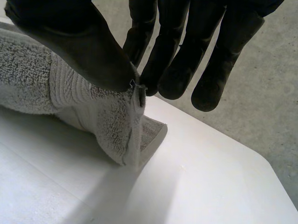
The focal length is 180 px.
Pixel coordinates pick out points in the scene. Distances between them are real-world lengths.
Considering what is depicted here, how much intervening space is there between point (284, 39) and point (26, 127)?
70.2 cm

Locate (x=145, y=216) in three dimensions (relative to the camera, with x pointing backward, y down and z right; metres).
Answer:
(-0.223, 0.130, -0.002)

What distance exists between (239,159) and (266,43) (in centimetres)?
36.9

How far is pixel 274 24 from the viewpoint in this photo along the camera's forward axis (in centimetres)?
55.0

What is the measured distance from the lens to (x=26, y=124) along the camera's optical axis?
27.8 cm

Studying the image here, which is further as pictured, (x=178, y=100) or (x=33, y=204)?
(x=178, y=100)

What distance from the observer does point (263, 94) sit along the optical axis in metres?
0.603

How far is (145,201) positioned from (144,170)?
57mm

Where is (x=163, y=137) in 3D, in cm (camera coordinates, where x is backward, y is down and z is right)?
(-42.2, 6.2, 3.6)

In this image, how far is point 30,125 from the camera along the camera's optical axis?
279 millimetres

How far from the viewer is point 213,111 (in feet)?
2.192

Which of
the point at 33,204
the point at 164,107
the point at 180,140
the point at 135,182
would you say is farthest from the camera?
the point at 164,107

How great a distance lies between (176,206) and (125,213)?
0.078 m

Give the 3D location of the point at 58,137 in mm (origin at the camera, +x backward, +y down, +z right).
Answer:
(-282, 42, -137)

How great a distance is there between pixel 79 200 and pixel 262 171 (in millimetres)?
509

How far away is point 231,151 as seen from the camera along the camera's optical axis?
0.543 m

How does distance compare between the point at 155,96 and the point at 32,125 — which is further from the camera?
the point at 155,96

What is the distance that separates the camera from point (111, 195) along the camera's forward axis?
0.754 feet

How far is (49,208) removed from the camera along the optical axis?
0.187 metres

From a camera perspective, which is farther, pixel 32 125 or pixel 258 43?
pixel 258 43

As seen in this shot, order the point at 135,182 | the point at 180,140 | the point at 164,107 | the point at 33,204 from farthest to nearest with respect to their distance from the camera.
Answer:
the point at 164,107 > the point at 180,140 > the point at 135,182 > the point at 33,204

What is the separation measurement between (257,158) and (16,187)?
63.9 cm

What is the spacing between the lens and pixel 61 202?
19.6cm
